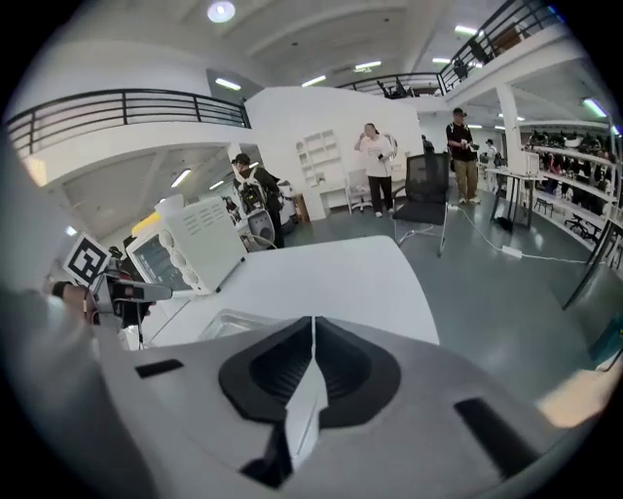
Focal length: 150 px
measured distance the point at (375, 188) to the point at (313, 109) (metres) = 2.38
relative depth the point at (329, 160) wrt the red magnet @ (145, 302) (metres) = Not in the image.
direct distance the point at (322, 191)–the point at (285, 223) (metres) = 1.09
